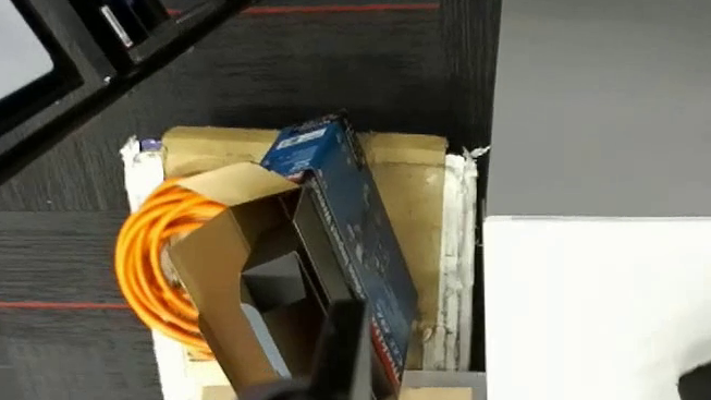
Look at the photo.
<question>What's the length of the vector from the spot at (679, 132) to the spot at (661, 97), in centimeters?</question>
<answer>roughly 6.1 cm</answer>
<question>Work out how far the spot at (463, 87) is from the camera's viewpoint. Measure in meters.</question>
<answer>1.353 m, roughly.</answer>
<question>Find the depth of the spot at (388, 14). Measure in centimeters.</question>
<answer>Its depth is about 132.7 cm.</answer>
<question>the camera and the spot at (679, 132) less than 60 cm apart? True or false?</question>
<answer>True.</answer>
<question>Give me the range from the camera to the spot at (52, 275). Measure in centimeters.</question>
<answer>Maybe 163.4 cm.</answer>
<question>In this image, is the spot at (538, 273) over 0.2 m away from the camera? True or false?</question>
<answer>True.</answer>
